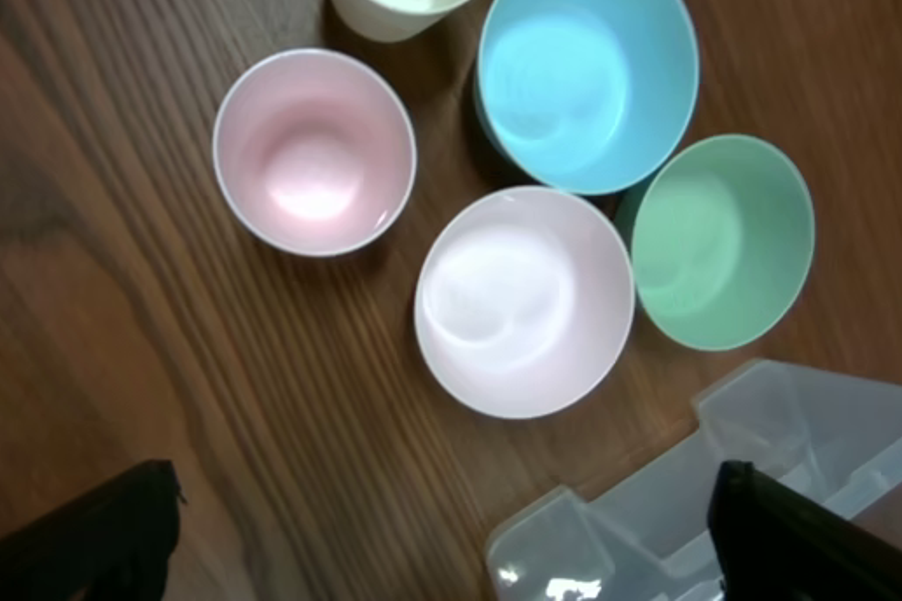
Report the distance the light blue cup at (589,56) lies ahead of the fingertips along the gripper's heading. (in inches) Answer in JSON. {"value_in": 10.9}
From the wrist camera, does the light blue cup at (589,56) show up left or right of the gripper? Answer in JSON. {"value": "right"}
